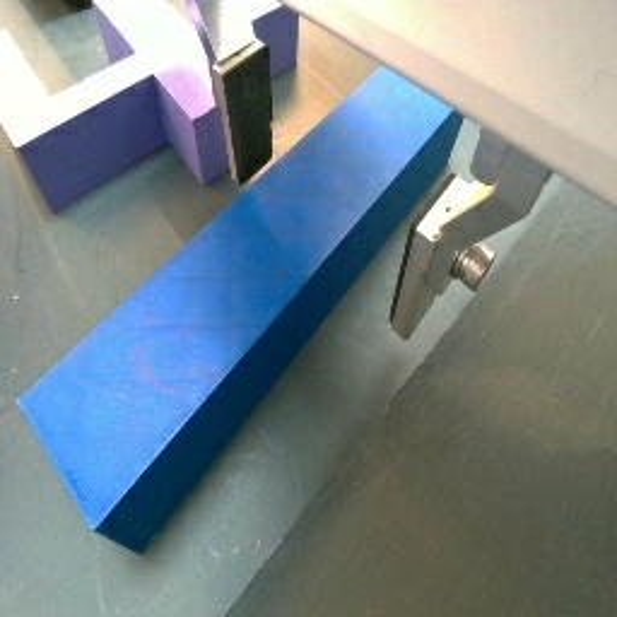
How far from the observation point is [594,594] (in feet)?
0.22

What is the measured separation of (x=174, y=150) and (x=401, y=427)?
0.508 ft

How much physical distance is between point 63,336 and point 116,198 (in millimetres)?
58

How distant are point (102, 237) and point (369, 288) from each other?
0.12 meters

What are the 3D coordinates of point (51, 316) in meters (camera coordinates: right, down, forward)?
(-0.103, 0.003, 0.154)

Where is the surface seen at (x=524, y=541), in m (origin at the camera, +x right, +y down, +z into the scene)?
(0.047, 0.037, 0.079)

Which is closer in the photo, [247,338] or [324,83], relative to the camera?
[247,338]

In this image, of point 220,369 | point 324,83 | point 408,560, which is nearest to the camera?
point 408,560

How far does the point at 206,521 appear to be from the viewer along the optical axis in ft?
0.41

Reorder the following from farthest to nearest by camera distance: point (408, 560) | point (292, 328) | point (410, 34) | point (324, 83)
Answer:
point (324, 83)
point (292, 328)
point (408, 560)
point (410, 34)

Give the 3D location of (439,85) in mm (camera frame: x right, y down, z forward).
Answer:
(25, -30, 68)

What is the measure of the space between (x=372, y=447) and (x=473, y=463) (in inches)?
1.31

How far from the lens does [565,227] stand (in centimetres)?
15.6

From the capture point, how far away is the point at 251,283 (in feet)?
0.40

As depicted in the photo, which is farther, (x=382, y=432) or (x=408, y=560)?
(x=382, y=432)

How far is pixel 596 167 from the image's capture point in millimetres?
55

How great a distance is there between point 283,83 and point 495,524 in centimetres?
20.6

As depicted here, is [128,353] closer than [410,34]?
No

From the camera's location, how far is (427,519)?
94 millimetres

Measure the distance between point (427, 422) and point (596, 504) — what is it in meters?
0.05

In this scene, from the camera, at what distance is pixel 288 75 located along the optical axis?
0.23 meters

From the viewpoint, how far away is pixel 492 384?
0.12m

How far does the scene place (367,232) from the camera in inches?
5.88
